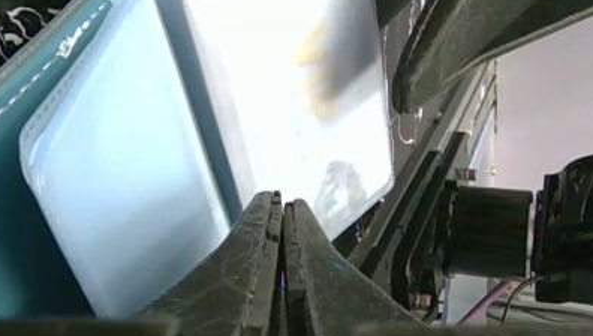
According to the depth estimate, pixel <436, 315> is forty-five centimetres from the camera.
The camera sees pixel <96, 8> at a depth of twelve centimetres.
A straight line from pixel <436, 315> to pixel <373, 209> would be sixteen centimetres long.
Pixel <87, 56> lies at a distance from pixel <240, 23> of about four centimetres.
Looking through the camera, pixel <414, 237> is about thirty-nine centimetres away.
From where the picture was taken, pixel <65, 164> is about eleven centimetres away.
